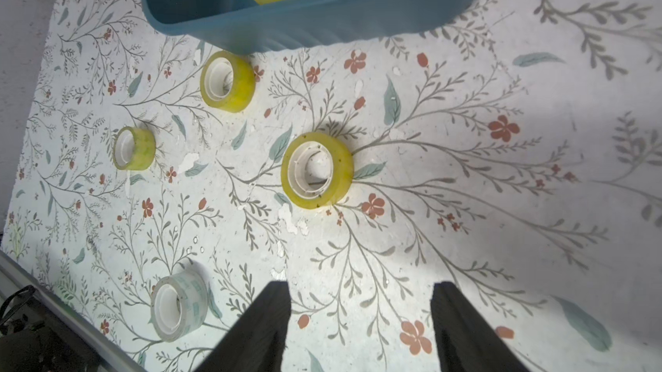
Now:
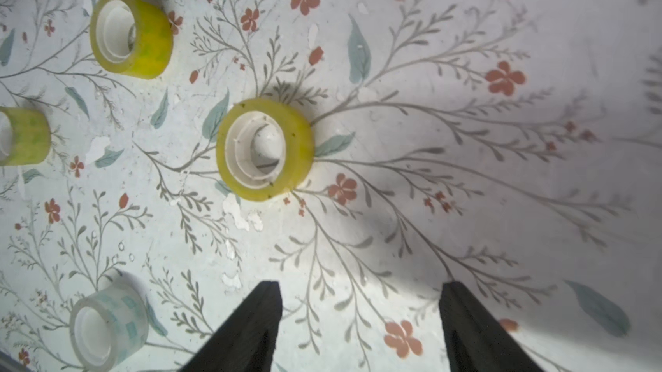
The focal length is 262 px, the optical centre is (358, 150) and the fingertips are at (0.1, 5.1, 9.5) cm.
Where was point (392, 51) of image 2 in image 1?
[417, 103]
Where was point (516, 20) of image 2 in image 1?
[512, 85]
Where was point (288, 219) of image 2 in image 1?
[329, 227]
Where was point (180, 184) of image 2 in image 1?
[247, 194]
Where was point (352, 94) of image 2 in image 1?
[385, 133]
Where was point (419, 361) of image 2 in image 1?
[428, 359]
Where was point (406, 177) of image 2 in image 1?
[423, 200]
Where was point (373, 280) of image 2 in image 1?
[393, 284]
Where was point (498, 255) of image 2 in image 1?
[497, 270]
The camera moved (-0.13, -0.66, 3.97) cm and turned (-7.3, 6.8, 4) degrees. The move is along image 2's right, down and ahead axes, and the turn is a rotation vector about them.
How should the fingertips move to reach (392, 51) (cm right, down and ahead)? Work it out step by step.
In image 1: (417, 103)
Lens distortion: small, but non-square pixels can throw off triangulation
Depth ~ 12.7 cm
Right of the camera ~ 1.7 cm
Down from the camera ~ -4.4 cm
Offset = (right, down, depth) - fingertips = (1.7, -4.4, 12.7) - (0.1, 5.1, 9.5) = (1.6, -9.5, 3.2) cm
Between the fingers? no
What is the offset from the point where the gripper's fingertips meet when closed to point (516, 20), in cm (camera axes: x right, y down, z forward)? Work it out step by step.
In image 1: (512, 85)
Lens distortion: small
Corrected for the turn = (512, 85) rotated by (7.3, -6.8, -4) degrees = (472, 44)
Shift in x = 472 - 516 = -44 px
Pixels from centre = 472 - 358 = 114 px
Depth = (focal length * move right - pixels from centre * move ahead) / shift = (262 * (-0.13) - 114 * 3.97) / (-44) = (-34.06 - 452.58) / (-44) = -486.64 / (-44) = 11.1 cm
Right of the camera ~ 6.7 cm
Down from the camera ~ -5.1 cm
Offset = (right, down, depth) - fingertips = (6.7, -5.1, 11.1) - (0.1, 5.1, 9.5) = (6.6, -10.2, 1.6) cm
Between the fingers? no
